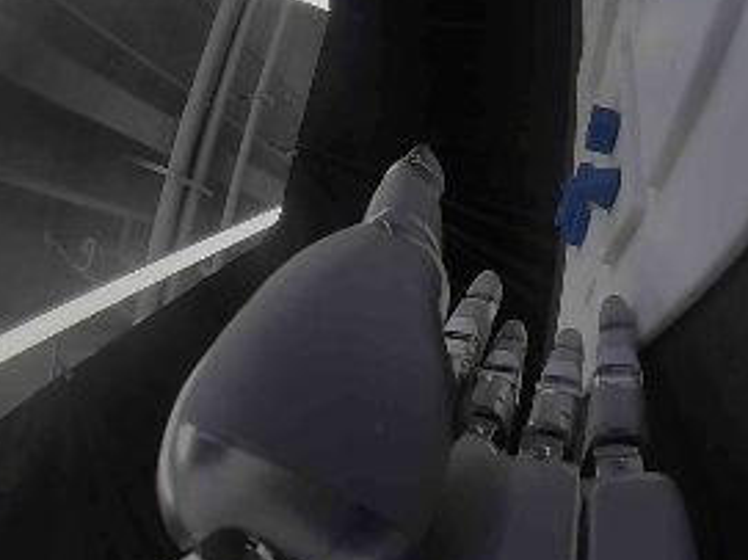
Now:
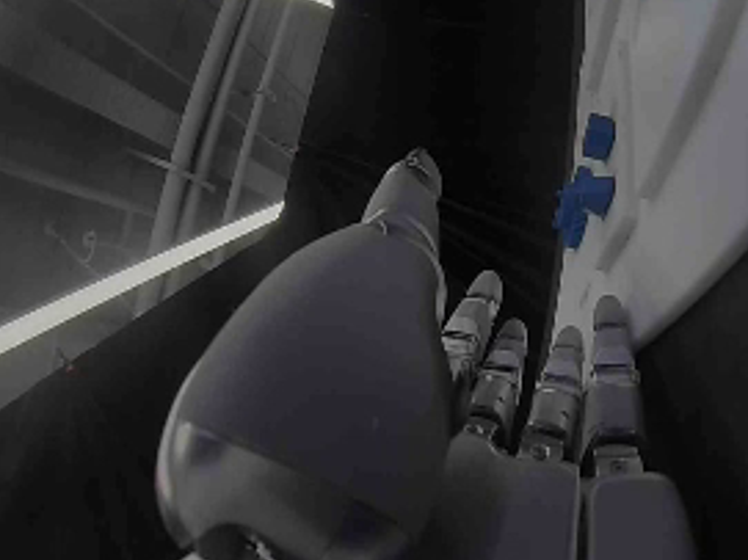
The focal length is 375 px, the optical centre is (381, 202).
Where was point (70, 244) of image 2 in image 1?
[68, 252]
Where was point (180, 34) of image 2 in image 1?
[177, 40]
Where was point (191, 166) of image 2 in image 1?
[189, 172]
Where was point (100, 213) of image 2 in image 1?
[98, 221]
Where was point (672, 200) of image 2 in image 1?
[681, 187]
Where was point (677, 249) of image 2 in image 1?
[688, 236]
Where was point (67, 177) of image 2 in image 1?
[65, 185]
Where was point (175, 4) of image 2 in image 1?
[171, 9]
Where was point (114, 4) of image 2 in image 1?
[110, 10]
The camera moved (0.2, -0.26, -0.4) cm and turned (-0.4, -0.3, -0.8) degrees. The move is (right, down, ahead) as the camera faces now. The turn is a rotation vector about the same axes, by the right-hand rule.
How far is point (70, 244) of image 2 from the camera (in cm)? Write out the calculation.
Same point in image 1: (68, 252)
Lens distortion: too large to triangulate
Estimated depth ≈ 204.4 cm
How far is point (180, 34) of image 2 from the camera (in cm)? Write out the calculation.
Same point in image 1: (177, 40)
Lens distortion: too large to triangulate
Estimated depth ≈ 241.1 cm
